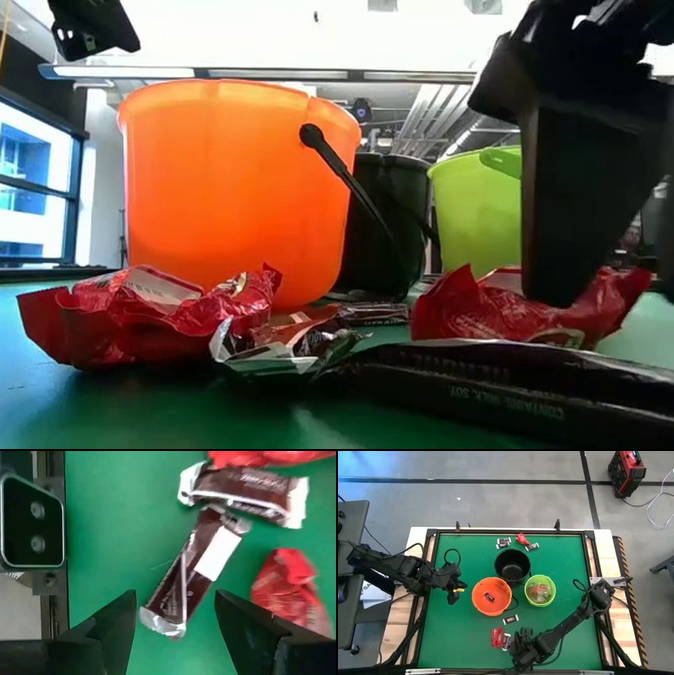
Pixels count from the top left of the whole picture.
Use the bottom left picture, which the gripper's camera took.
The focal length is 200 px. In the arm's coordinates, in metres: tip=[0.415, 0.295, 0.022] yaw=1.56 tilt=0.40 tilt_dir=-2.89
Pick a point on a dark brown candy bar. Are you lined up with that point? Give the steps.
Dark brown candy bar: at (191, 578)
Where the gripper would land: (179, 595)
Error right in the picture ≈ 0.007 m
Error up in the picture ≈ 0.010 m
Picture right, in the arm's axes = (cos(yaw), sin(yaw)) = (cos(1.56), sin(1.56)) = (0.011, 1.000)
Picture up, in the arm's axes = (-sin(yaw), cos(yaw)) = (-1.000, 0.011)
Move = error right × picture right + error up × picture up = 0.007 × (0.011, 1.000) + 0.010 × (-1.000, 0.011) = (-0.010, 0.007) m
New position = tip + move = (0.415, 0.295) + (-0.010, 0.007) = (0.405, 0.302) m
Length of the move = √((-0.010)² + 0.007²) = 0.012 m
Lined up (within 0.02 m)? 0.012 < 0.02, so yes
